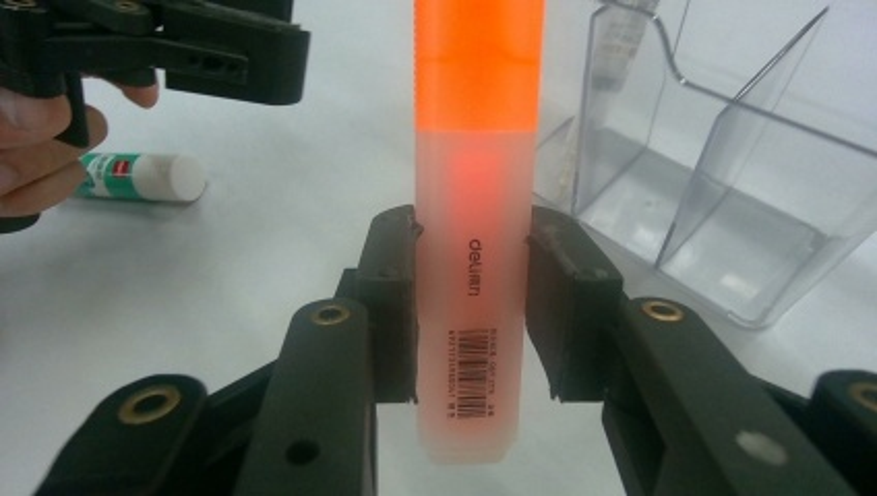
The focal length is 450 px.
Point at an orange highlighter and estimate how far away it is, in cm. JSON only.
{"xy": [476, 36], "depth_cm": 7.8}
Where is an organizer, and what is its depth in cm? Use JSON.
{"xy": [708, 166], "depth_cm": 12.8}
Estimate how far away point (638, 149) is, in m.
0.144
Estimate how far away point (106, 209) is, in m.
0.257
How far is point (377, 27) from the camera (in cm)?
32.5
